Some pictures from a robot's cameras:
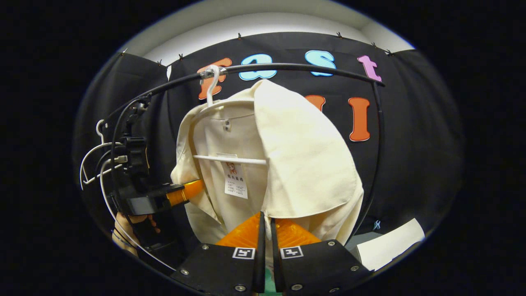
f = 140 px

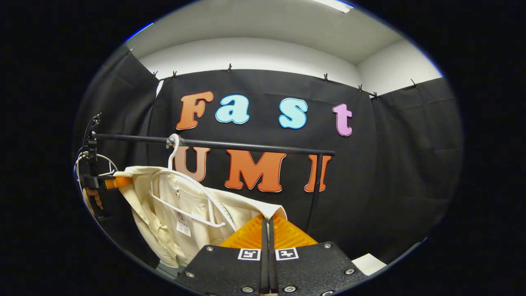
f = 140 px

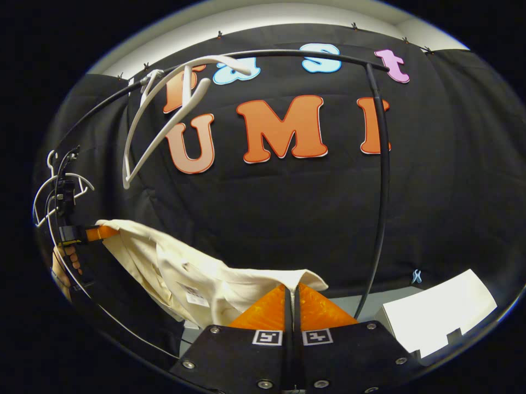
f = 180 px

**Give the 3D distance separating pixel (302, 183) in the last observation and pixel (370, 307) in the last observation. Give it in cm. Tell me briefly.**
Estimated: 109.9 centimetres.

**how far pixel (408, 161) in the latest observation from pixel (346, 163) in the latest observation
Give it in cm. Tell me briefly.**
~33.8 centimetres

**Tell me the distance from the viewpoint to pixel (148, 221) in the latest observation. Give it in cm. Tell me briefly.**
Approximately 88.5 centimetres.

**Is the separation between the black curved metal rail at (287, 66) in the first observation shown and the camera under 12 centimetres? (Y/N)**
N

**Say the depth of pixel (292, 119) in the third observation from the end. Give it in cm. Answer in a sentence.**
It's roughly 12.0 centimetres from the lens.

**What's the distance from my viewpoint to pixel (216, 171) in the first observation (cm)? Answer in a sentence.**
Its depth is about 24.5 centimetres.

